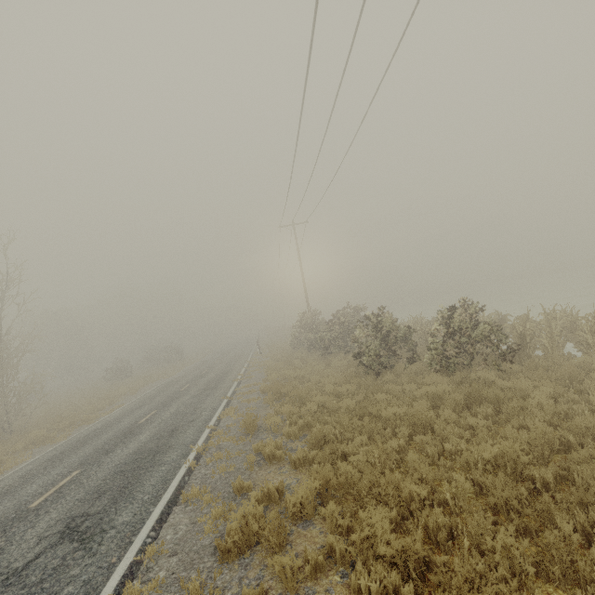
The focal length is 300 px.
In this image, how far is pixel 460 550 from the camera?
3.92 m

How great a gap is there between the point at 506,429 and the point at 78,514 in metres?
9.49

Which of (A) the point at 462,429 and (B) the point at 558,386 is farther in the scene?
(B) the point at 558,386

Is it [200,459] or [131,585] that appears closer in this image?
[131,585]

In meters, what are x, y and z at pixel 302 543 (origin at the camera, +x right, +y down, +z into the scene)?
(0.08, 3.89, 4.71)

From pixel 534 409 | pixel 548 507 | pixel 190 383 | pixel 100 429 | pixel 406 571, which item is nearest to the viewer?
pixel 406 571

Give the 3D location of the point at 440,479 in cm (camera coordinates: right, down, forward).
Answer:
(275, 350, 573)

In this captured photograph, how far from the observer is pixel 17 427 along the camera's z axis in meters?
18.5

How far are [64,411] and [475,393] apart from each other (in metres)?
25.4

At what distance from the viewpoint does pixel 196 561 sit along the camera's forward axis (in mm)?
4816

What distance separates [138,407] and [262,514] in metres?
14.5

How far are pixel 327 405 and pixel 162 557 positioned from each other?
5985 mm

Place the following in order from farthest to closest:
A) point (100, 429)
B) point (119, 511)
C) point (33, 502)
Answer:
1. point (100, 429)
2. point (33, 502)
3. point (119, 511)

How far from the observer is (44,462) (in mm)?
10797

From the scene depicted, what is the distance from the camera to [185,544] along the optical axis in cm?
526

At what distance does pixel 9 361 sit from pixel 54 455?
35.1 feet

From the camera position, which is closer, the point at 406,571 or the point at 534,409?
the point at 406,571

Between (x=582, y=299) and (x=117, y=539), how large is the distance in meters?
32.5

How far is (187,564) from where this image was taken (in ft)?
15.7

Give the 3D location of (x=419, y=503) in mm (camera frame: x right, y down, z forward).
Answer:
(2080, 3504, 5062)

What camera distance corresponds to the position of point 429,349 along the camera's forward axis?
1195cm
